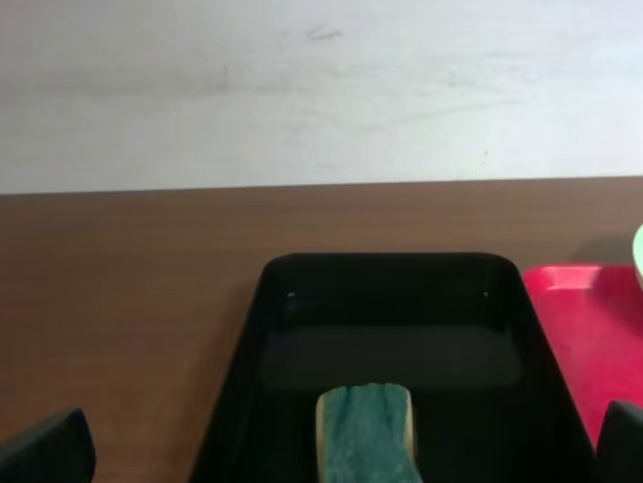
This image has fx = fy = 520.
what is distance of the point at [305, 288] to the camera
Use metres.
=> Roughly 0.402 m
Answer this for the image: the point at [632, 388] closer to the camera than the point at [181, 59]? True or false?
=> True
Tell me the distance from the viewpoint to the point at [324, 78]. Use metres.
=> Roughly 0.576 m
